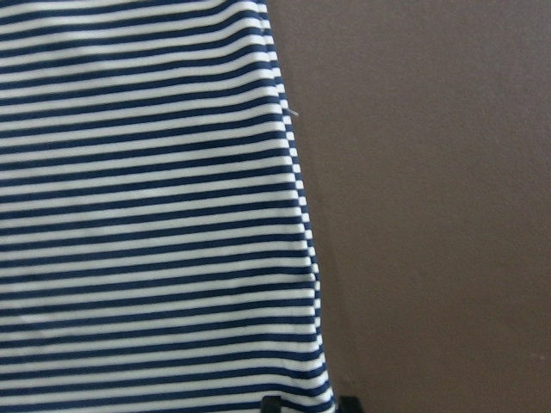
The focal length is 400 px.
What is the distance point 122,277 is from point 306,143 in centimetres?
8.7

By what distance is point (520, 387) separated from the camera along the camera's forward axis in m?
0.153

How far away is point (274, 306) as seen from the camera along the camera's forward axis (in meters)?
0.149

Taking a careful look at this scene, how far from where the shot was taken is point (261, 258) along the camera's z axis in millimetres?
150

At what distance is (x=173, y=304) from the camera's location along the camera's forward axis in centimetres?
15.1

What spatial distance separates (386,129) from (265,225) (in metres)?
0.060

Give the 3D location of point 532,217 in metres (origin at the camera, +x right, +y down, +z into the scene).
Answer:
(0.100, 0.005, 0.155)

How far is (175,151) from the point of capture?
0.501 ft

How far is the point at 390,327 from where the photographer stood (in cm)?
15.4

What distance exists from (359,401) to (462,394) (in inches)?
1.59

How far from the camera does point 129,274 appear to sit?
15.2cm

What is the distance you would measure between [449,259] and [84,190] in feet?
0.471

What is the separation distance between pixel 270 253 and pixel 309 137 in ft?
0.156

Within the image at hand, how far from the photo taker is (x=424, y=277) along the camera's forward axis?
0.154 m

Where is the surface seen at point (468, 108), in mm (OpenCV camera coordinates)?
(75, -38, 156)

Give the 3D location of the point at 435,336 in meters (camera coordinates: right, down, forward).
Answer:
(0.061, 0.051, 0.154)

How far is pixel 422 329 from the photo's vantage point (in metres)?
0.154

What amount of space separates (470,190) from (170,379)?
136 mm
